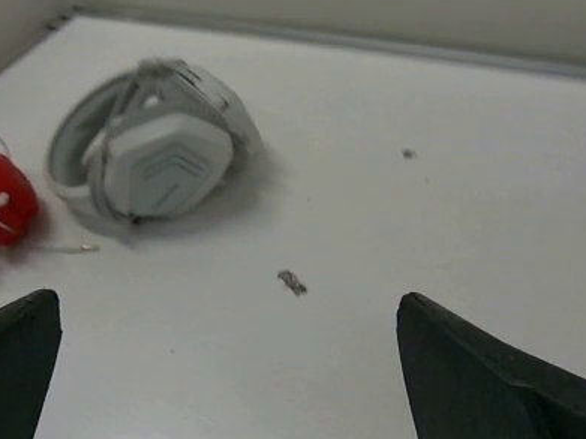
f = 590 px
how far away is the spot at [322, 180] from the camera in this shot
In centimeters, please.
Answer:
~52.9 cm.
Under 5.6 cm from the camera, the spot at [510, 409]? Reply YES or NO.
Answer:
NO.
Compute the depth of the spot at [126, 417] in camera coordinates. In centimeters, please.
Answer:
~39.5 cm.
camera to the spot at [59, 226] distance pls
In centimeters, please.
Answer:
~54.2 cm.
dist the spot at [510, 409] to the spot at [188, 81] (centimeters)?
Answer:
~46.1 cm.
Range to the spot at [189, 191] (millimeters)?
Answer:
~484 mm.
